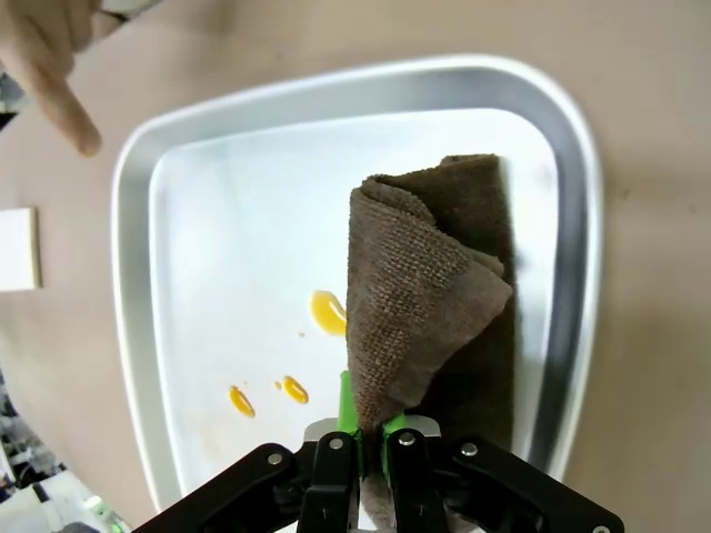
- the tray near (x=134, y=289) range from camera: 27.0 cm
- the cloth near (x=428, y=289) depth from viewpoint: 11.3 cm
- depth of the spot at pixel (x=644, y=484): 14.4 cm
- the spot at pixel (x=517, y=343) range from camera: 16.8 cm
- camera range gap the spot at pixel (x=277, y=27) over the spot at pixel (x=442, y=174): 7.2 cm
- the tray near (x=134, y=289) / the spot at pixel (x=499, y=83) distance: 26.9 cm
